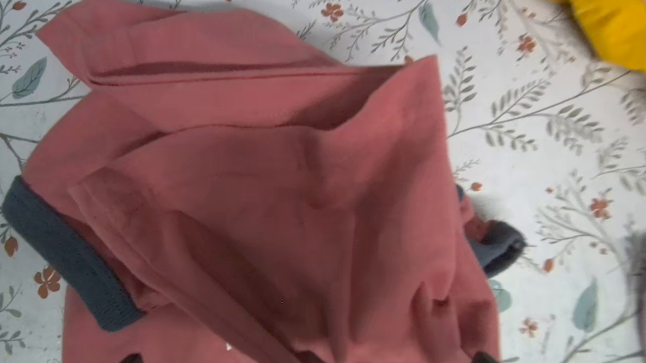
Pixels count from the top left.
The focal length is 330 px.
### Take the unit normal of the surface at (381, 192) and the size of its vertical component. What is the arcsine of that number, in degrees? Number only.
48

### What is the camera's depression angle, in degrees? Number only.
77

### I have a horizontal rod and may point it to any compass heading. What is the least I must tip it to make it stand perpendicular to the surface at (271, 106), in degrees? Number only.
50

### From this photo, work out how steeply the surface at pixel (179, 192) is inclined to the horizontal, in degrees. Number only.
12

